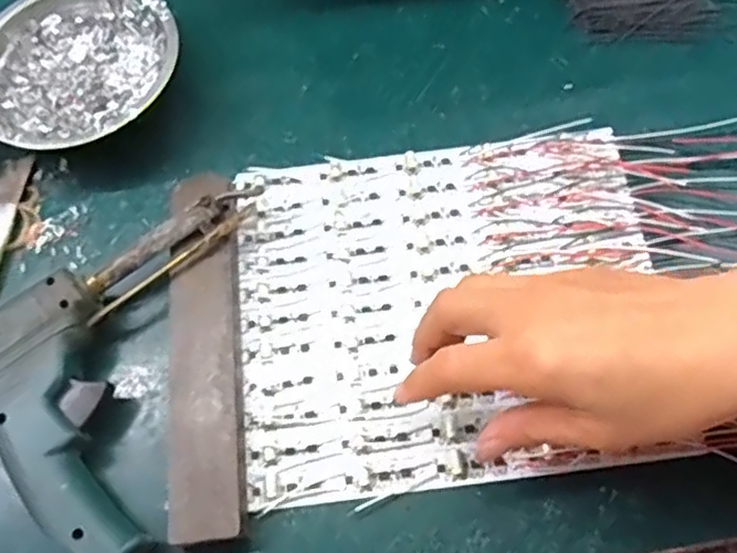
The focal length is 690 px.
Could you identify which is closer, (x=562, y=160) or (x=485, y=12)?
(x=562, y=160)

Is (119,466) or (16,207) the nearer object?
(119,466)

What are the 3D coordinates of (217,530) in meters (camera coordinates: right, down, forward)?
(-0.071, 0.119, 0.323)

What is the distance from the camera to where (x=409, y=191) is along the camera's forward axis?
1.342 ft

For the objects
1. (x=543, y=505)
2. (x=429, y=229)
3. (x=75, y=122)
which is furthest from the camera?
(x=75, y=122)

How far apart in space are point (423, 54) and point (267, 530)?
12.18 inches

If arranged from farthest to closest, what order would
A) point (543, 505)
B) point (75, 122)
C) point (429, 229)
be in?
point (75, 122) → point (429, 229) → point (543, 505)

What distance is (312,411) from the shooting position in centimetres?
35.8

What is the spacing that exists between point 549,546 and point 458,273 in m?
0.148

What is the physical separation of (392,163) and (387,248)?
0.188 feet

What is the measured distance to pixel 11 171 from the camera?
0.435 m

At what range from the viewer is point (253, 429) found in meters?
0.356

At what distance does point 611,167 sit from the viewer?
400mm

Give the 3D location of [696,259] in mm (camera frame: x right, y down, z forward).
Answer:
(180, -9, 370)

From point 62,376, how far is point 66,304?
0.037 meters

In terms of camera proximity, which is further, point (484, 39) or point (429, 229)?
point (484, 39)

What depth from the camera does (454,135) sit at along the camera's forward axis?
42.7 centimetres

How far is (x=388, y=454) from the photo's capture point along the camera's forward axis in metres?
0.347

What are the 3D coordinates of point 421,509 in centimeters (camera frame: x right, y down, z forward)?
(2.6, 11.4, 33.6)

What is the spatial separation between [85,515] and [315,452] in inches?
4.34

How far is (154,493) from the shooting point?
35.3 cm

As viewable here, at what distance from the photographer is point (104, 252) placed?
41.1 centimetres

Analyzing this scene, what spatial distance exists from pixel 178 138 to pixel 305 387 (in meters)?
0.183
